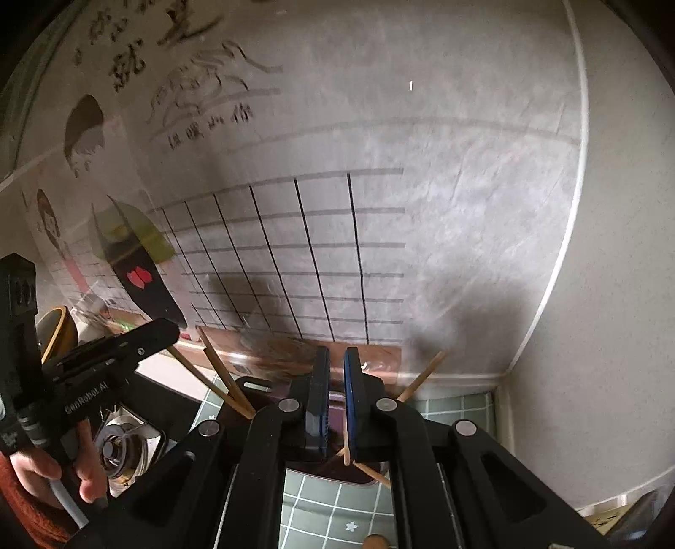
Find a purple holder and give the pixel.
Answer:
(336, 397)

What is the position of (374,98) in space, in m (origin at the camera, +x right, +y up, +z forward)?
(0.024, 0.120, 0.132)

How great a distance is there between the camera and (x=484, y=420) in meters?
0.263

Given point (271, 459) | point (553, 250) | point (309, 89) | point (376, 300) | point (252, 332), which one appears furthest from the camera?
point (252, 332)

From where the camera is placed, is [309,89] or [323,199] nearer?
[309,89]

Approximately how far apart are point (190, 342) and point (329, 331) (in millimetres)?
290

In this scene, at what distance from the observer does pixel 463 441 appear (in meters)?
0.058

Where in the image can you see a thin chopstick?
(344, 450)

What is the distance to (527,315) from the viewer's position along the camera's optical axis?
0.213m

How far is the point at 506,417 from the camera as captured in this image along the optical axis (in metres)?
0.239

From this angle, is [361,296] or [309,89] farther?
[361,296]

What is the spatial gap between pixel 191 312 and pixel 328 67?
353 millimetres

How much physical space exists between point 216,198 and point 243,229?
0.130ft

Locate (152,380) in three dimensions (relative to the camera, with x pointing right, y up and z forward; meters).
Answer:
(-0.391, -0.200, 0.425)

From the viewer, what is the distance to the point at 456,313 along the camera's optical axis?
233 millimetres

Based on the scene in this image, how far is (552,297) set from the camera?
18.3 centimetres

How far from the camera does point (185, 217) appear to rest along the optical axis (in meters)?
0.228

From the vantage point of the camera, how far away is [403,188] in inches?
6.68

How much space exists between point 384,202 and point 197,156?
0.164m

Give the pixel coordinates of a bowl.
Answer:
(55, 334)

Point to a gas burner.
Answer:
(114, 448)
